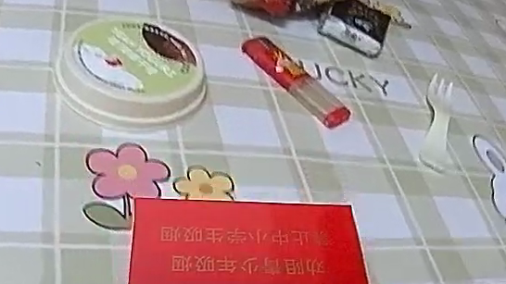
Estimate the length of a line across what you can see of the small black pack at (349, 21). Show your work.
Physical size ≈ 5.3 cm
Opposite edges: (325, 10), (386, 38)
Apparent size = √((386 - 325)² + (38 - 10)²) = 67 px
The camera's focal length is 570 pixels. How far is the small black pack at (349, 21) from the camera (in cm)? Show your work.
Depth = focal length · physical size / apparent size = 570 · 5.3 / 67 = 45.1 cm
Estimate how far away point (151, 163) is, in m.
0.29
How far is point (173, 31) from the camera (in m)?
0.34
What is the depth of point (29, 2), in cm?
34.5
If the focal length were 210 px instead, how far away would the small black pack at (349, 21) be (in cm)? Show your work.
Depth = focal length · physical size / apparent size = 210 · 5.3 / 67 = 16.6 cm
